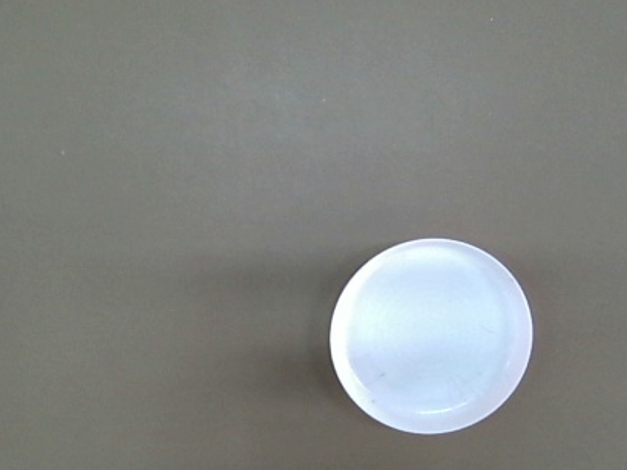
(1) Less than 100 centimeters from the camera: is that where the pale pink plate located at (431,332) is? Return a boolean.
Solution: true
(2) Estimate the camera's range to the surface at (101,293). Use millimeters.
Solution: 562 millimeters
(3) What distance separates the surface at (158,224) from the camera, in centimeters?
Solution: 55.5 centimeters
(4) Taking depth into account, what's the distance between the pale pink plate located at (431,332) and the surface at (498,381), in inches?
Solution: 3.1 inches
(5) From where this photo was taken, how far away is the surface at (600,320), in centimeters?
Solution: 54.5 centimeters
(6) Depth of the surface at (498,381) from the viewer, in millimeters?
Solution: 542 millimeters
